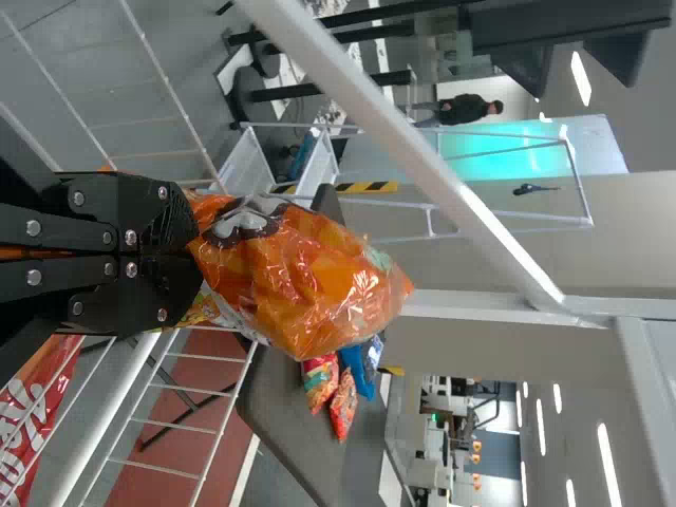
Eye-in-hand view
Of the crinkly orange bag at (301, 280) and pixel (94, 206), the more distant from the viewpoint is the crinkly orange bag at (301, 280).
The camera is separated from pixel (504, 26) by 1.62 m.
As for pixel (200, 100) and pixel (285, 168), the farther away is pixel (285, 168).
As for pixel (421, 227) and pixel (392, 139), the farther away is pixel (421, 227).
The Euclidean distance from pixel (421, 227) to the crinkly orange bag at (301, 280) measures 1.63 m.
